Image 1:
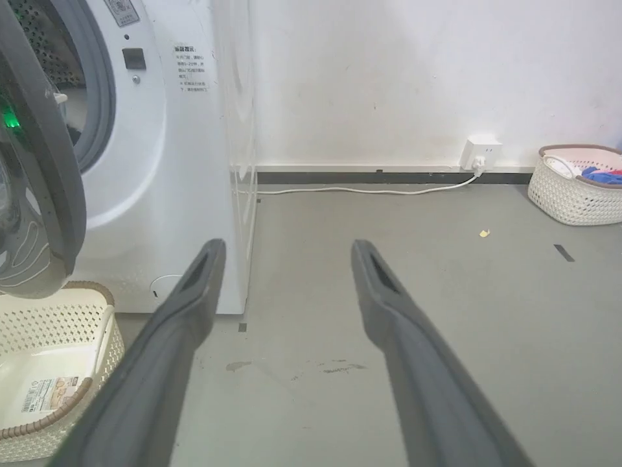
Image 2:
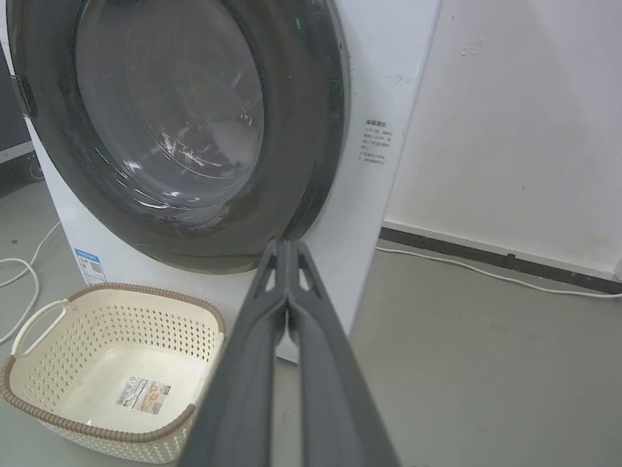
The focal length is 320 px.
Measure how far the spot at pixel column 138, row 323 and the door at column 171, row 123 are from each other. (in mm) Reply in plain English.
About 393 millimetres, straight-line.
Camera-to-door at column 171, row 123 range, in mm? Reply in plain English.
458 millimetres, roughly.
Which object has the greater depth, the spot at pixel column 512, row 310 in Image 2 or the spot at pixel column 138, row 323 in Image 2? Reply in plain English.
The spot at pixel column 512, row 310 in Image 2 is the farther one.
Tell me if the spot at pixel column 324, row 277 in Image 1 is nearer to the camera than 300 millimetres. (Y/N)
N
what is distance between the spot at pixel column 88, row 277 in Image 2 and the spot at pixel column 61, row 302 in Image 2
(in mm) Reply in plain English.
~197 millimetres
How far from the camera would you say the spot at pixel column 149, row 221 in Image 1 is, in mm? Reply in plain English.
About 457 millimetres from the camera.
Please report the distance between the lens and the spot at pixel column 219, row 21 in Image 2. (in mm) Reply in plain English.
It's 350 millimetres away.
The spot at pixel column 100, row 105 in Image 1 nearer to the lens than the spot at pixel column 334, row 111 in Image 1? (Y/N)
Y
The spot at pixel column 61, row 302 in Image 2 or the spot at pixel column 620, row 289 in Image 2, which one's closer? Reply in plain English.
The spot at pixel column 61, row 302 in Image 2 is nearer.
